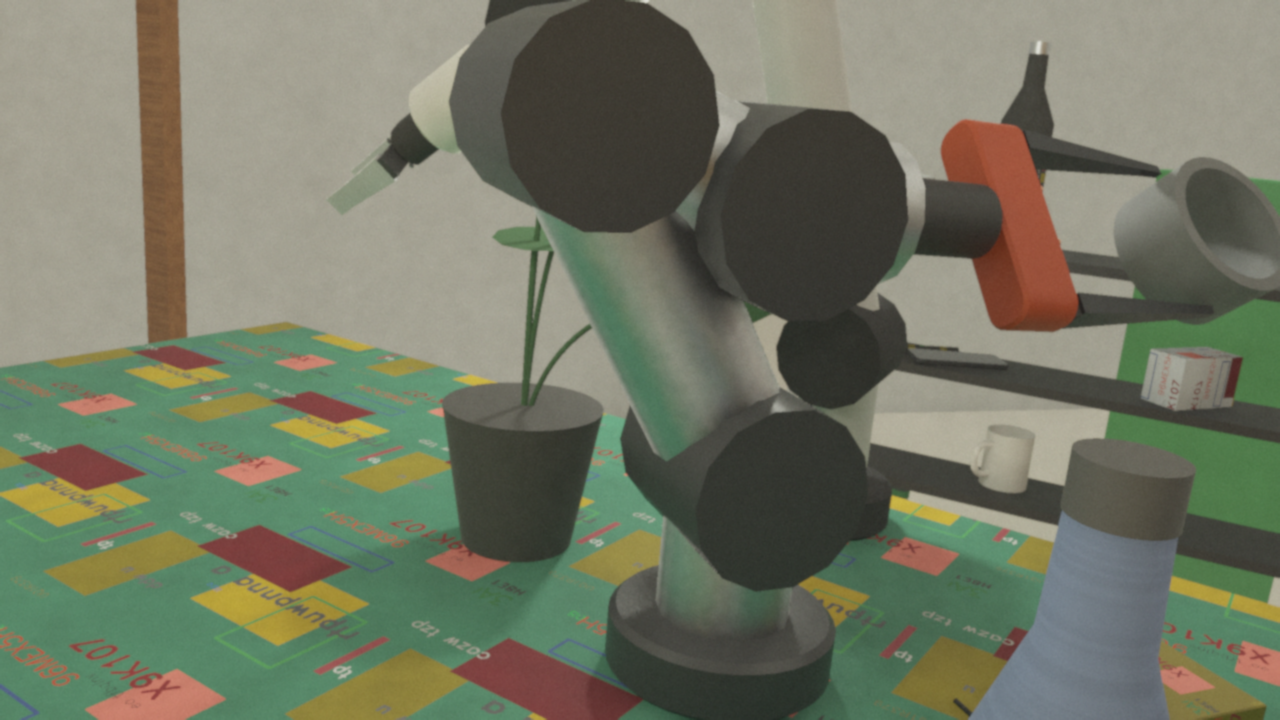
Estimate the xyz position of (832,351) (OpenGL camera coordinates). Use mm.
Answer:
(138, 6, -759)

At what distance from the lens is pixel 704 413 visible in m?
0.519

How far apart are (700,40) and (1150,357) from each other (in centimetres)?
229.5

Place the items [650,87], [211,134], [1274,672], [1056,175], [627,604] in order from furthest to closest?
[1056,175] → [211,134] → [1274,672] → [627,604] → [650,87]

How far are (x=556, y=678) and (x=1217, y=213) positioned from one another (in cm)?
50.5

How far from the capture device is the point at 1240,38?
4.144 meters

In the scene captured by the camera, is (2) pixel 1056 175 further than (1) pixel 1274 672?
Yes

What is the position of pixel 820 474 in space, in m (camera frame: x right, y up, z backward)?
(0.091, -0.057, -0.532)

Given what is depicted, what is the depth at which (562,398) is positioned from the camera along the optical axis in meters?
0.744

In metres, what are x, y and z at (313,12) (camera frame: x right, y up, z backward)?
(-0.960, 1.021, -3.115)

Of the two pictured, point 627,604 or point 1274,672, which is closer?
point 627,604

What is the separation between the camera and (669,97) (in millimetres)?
451

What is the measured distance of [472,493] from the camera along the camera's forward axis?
698 mm

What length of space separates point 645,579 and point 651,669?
0.259 ft

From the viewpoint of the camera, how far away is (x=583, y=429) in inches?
27.22

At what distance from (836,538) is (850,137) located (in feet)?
0.671

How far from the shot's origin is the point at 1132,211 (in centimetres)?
65.7

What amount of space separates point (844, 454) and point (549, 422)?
22.4 cm

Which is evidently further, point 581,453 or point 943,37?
point 943,37

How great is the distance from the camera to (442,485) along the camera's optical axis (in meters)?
0.831

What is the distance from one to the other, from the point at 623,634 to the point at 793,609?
0.336 ft

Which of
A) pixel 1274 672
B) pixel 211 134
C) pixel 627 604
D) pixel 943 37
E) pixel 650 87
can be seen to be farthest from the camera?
pixel 943 37

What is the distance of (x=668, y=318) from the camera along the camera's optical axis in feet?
1.633
